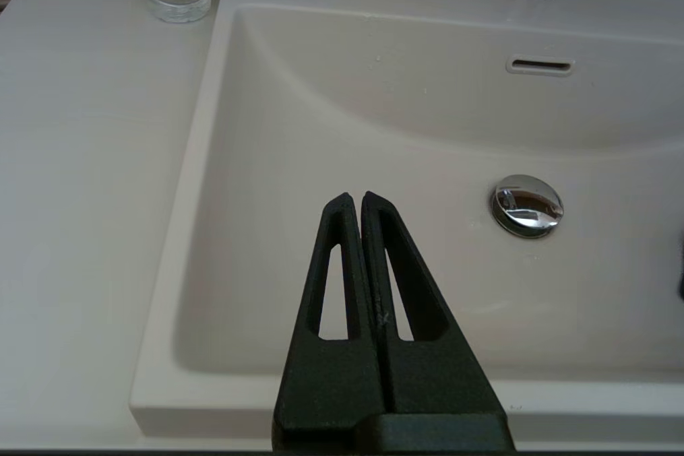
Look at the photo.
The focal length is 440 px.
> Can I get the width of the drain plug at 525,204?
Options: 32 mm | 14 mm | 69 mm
69 mm
